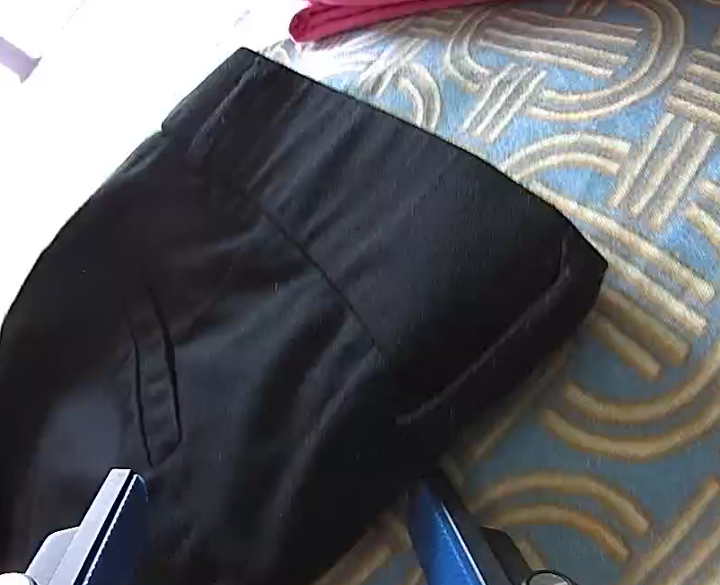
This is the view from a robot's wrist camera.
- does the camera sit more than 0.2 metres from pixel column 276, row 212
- no
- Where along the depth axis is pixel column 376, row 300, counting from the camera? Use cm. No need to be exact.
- The depth is 13 centimetres.
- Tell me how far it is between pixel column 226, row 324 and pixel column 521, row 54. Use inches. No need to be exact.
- approx 5 inches
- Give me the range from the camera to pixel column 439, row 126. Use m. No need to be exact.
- 0.18 metres, roughly.
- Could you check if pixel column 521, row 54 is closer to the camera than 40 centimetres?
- yes
